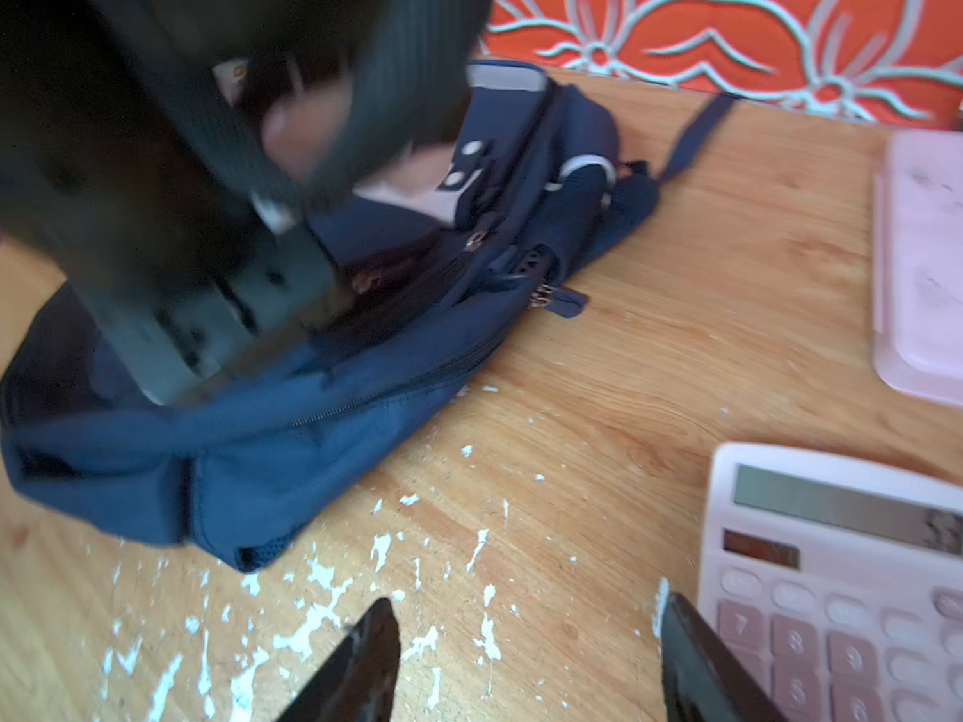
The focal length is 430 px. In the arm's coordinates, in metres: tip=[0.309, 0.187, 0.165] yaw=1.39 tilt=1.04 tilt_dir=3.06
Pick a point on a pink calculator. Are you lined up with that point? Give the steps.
Pink calculator: pixel (861, 600)
Where the gripper would land if it went straight down: (569, 641)
Offset right in the image ≈ 0.131 m
Offset up in the image ≈ 0.013 m
Image right, in the arm's axes = (cos(yaw), sin(yaw)) = (cos(1.39), sin(1.39)) = (0.180, 0.984)
Image up, in the arm's axes = (-sin(yaw), cos(yaw)) = (-0.984, 0.180)
Move = offset right × image right + offset up × image up = 0.131 × (0.180, 0.984) + 0.013 × (-0.984, 0.180) = (0.011, 0.131) m
Target = tip + move = (0.309, 0.187) + (0.011, 0.131) = (0.320, 0.318) m
Length of the move = √(0.011² + 0.131²) = 0.131 m
Lined up (within 0.02 m)? 0.131 ≥ 0.02, so no
